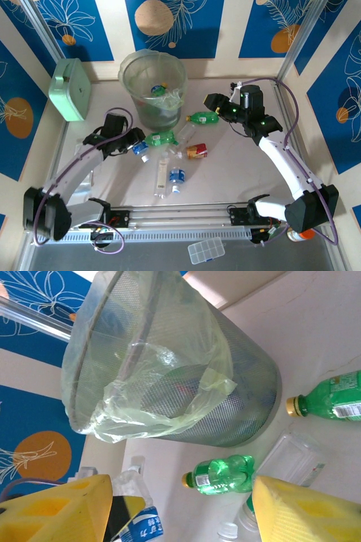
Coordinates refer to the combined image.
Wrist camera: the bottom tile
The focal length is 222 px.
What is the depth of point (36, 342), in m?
0.719
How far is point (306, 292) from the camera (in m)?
0.397
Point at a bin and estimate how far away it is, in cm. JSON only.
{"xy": [242, 400], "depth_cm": 32.2}
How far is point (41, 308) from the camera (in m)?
0.678
